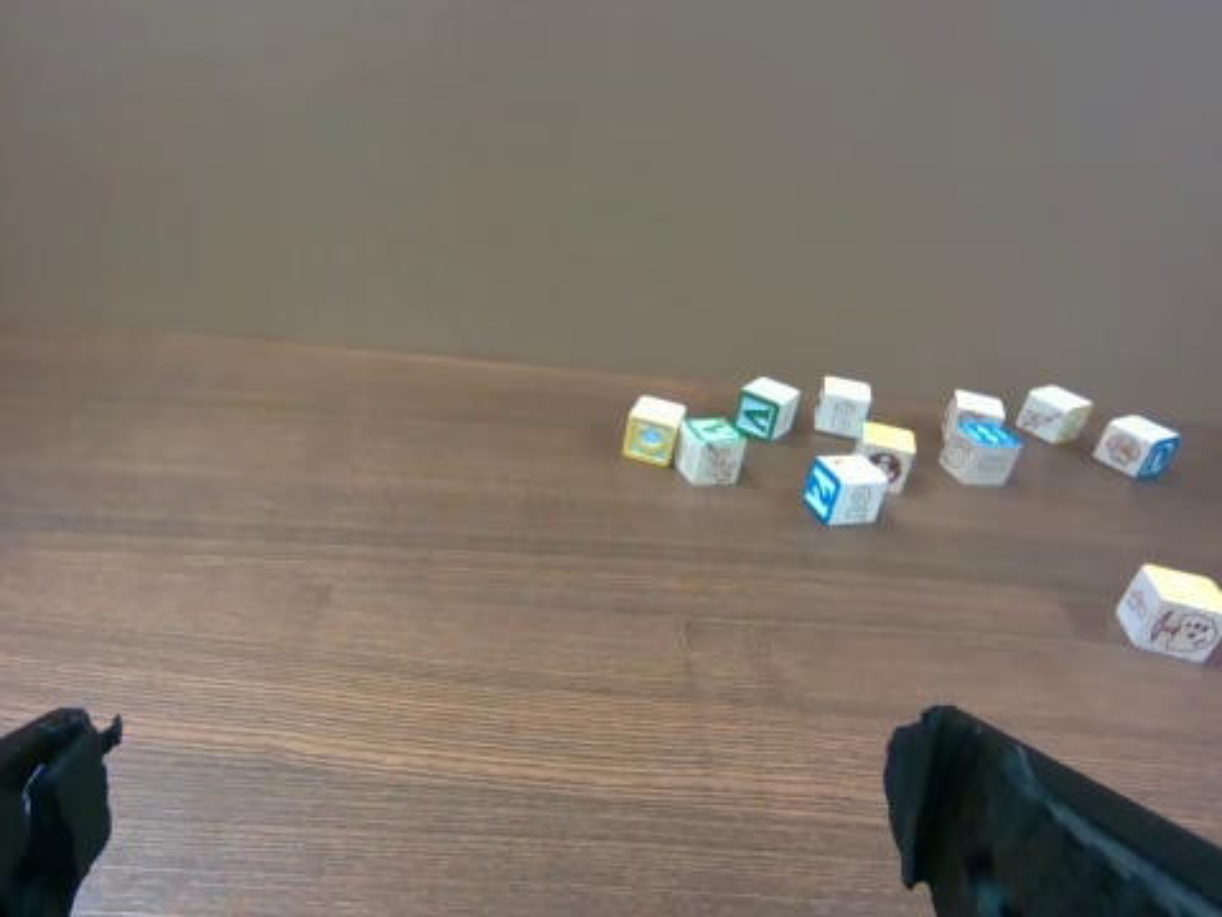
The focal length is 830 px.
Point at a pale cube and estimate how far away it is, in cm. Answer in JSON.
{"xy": [1174, 610], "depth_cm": 38.4}
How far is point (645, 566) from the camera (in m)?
0.425
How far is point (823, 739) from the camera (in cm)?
33.2
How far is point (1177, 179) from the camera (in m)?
0.551
